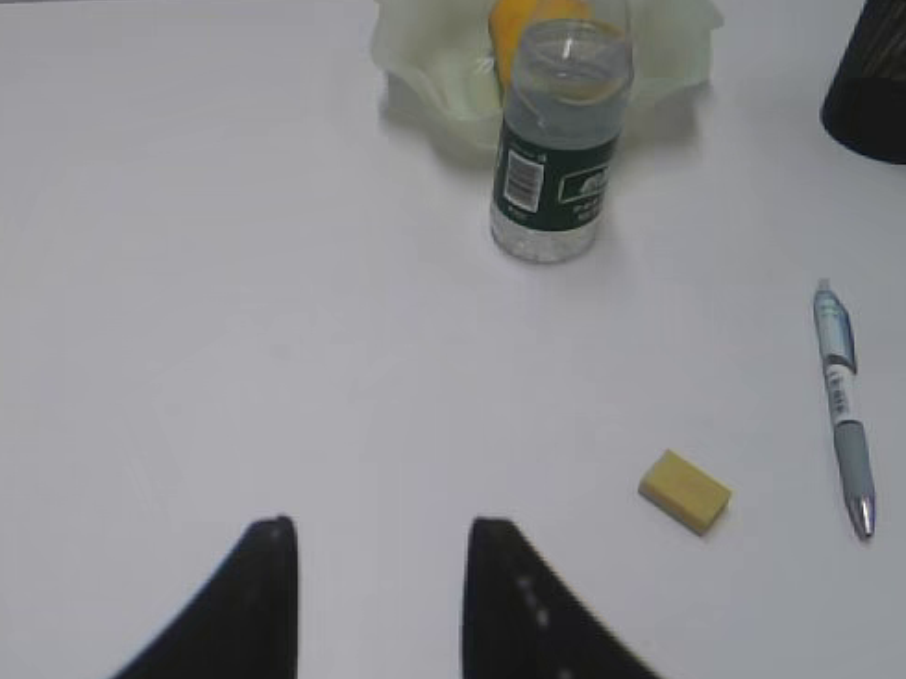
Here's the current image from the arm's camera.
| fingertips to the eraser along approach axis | 23.9 centimeters |
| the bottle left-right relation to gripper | right |
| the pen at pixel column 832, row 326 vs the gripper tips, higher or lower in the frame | higher |
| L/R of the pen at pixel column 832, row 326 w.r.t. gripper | right |
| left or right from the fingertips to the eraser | right |
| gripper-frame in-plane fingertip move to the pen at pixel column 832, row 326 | 22.6 centimeters to the right, 7.8 centimeters down |
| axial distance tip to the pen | 32.2 centimeters |
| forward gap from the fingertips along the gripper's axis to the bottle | 33.1 centimeters |
